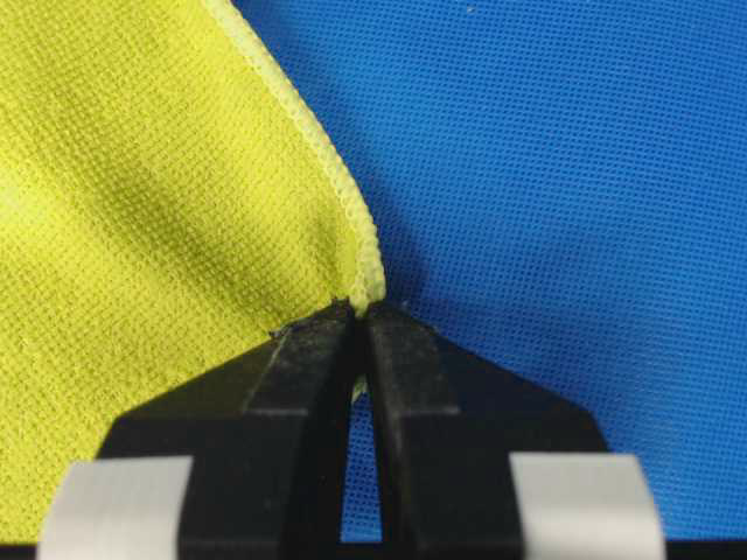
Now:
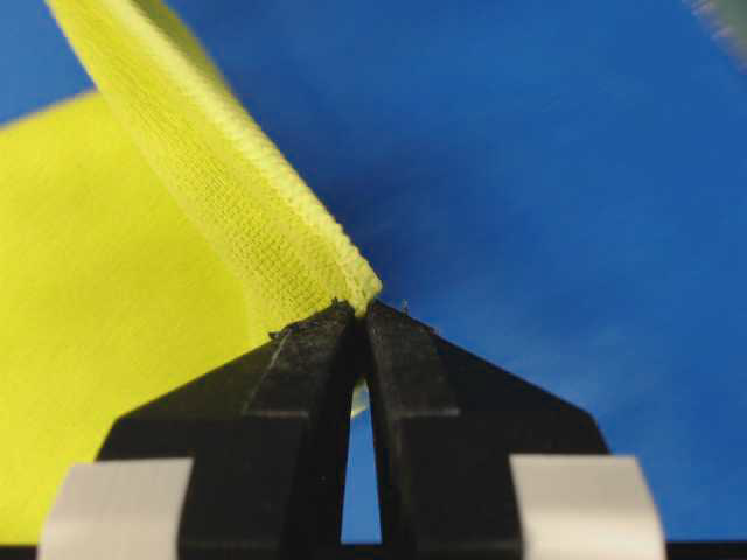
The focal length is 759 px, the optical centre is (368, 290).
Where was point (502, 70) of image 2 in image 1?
out of view
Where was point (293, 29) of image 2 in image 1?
out of view
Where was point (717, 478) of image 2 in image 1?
out of view
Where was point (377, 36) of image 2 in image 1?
out of view
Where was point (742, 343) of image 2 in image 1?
out of view
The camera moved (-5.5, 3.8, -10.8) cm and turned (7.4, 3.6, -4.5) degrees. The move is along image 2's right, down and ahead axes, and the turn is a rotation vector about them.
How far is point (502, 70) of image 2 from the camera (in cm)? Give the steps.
In image 1: out of view, so can't triangulate
Depth by eye ≈ 31.2 cm
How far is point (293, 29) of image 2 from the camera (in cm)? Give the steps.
In image 1: out of view, so can't triangulate
Depth by eye ≈ 31.0 cm
